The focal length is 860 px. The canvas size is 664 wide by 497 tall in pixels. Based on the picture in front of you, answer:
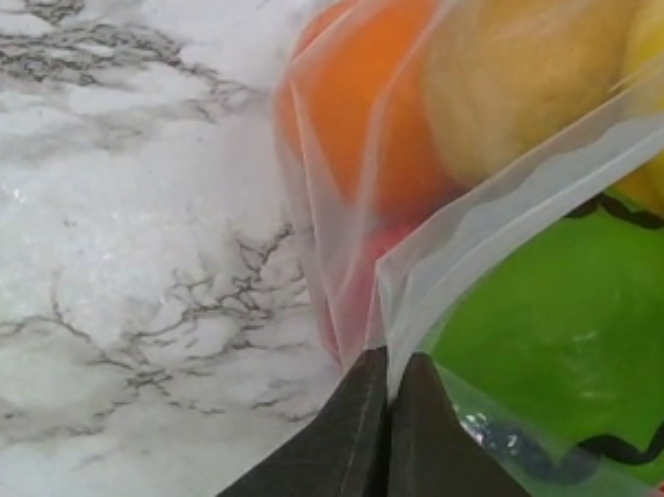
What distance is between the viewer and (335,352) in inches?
12.46

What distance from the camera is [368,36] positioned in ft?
0.84

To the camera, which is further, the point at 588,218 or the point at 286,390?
the point at 286,390

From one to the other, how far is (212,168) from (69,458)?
11.2cm

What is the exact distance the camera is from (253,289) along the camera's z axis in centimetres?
31.6

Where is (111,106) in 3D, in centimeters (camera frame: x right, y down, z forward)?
(-7.7, -5.0, 31.7)

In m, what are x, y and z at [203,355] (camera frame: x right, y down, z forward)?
(-0.045, 0.038, 0.312)

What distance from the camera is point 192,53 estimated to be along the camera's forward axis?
1.057 feet

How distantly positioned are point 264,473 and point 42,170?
244mm

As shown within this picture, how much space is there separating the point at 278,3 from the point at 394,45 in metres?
0.10

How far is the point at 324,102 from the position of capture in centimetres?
27.0

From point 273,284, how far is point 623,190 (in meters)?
0.15

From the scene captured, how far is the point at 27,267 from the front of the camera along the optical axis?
30.9 centimetres

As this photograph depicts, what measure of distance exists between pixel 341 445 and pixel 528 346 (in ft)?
0.28

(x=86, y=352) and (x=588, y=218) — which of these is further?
(x=86, y=352)

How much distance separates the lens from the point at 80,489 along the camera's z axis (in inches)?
11.94

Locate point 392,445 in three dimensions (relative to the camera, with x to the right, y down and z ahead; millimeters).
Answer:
(7, 23, 102)

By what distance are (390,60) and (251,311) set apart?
0.370 feet

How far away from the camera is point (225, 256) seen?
31.6cm

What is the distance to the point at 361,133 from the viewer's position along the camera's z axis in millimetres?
252
